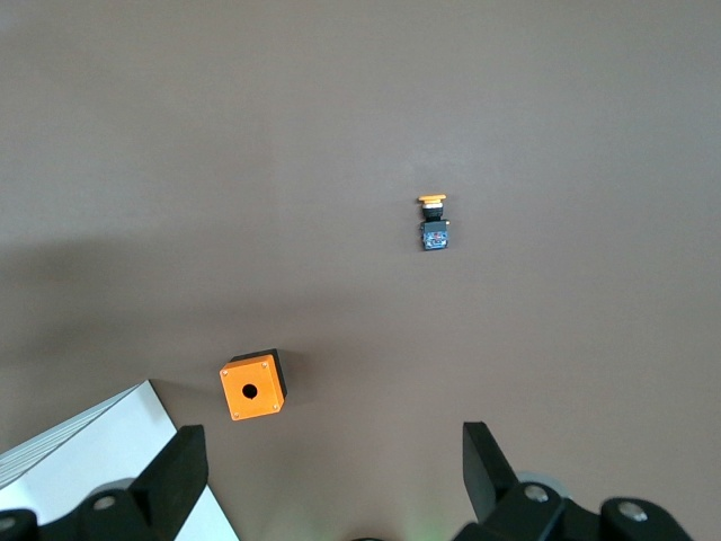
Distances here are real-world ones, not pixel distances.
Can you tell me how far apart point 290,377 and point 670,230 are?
0.62 m

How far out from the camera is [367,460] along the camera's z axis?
0.70 metres

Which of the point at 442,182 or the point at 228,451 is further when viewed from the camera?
the point at 228,451

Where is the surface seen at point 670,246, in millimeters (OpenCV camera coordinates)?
(463, -39, 649)

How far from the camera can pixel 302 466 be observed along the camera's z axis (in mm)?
700

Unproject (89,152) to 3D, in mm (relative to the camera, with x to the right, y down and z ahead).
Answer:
(-405, -177, 641)

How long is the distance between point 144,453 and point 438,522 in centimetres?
46.9

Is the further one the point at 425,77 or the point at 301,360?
the point at 301,360

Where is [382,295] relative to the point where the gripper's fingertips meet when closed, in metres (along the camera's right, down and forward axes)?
(0.040, -0.024, 0.499)

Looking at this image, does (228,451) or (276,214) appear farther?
(228,451)

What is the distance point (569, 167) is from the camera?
0.64 meters

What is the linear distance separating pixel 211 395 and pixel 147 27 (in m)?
0.55

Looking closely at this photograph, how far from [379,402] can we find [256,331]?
8.72 inches

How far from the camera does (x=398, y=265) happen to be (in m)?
0.66

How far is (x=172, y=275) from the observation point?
663 millimetres

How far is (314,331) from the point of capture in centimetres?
67.1

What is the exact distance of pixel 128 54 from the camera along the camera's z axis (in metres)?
0.62

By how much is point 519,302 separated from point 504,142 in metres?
0.24

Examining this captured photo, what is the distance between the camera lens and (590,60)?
0.62 metres

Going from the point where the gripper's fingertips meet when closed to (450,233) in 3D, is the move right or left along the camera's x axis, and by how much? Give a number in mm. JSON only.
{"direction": "right", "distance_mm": 141}

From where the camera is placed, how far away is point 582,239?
0.65m

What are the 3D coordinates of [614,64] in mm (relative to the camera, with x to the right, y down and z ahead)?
(359, -296, 617)

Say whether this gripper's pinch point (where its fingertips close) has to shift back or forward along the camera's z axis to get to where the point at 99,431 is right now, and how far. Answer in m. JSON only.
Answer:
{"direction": "forward", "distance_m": 0.367}

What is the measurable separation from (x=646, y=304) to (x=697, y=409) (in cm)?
19.3

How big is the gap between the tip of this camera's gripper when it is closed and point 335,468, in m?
0.59
